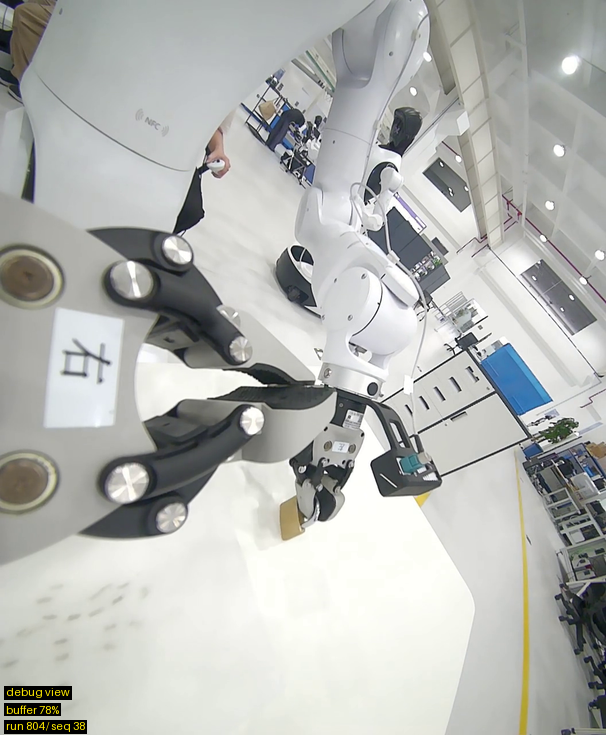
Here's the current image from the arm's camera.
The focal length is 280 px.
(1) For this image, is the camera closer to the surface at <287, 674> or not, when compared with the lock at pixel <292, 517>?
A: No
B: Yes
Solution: B
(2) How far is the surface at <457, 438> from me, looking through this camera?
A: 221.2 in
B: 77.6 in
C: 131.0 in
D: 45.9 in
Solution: B
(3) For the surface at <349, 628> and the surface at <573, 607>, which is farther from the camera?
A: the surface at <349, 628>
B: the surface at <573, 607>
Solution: B
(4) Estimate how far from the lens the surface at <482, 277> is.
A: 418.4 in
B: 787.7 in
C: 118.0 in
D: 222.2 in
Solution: D
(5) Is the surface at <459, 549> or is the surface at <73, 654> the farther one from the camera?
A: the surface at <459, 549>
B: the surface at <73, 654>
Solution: A
